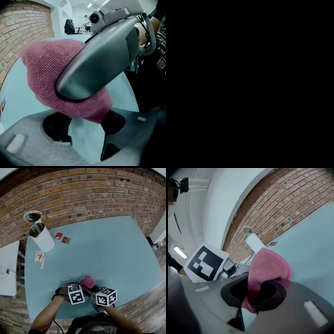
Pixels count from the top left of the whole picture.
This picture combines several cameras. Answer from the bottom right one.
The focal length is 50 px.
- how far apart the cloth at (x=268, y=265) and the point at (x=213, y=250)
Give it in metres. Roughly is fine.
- ~0.11 m
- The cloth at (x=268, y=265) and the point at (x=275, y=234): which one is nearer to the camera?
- the cloth at (x=268, y=265)
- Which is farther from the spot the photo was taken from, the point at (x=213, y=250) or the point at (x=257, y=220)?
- the point at (x=257, y=220)
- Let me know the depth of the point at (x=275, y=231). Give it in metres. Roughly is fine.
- ~0.53 m
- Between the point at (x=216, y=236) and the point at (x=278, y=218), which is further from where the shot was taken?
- the point at (x=216, y=236)
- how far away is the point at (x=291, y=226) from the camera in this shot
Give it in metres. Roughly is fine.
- ~0.40 m
